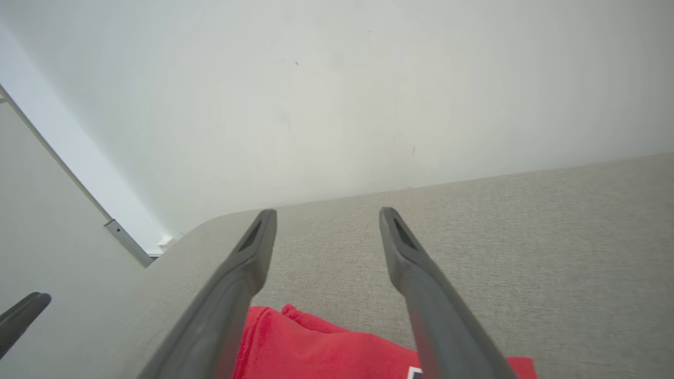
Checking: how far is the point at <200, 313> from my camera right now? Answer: around 0.062 m
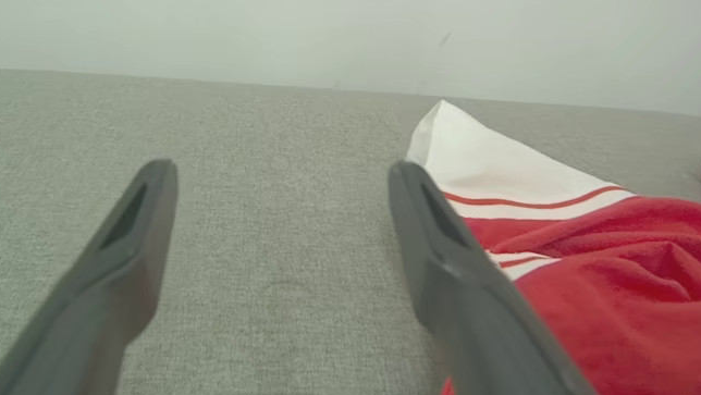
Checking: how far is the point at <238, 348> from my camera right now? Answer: around 0.224 m
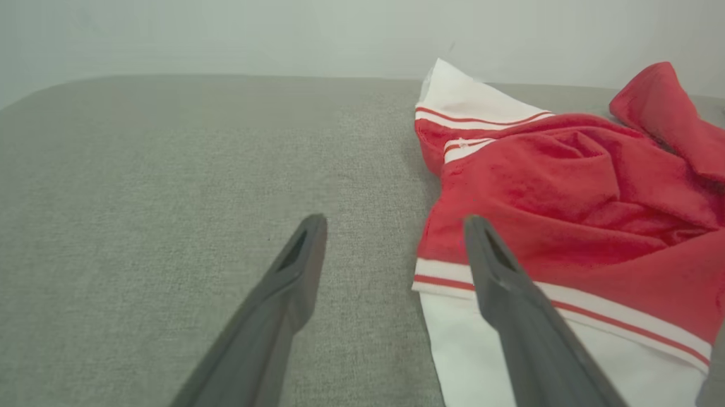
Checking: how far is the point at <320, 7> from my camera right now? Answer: around 0.538 m
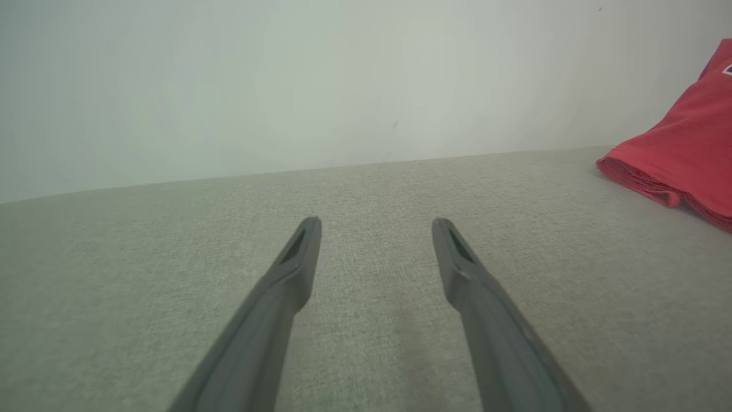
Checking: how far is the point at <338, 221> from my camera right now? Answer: around 0.212 m
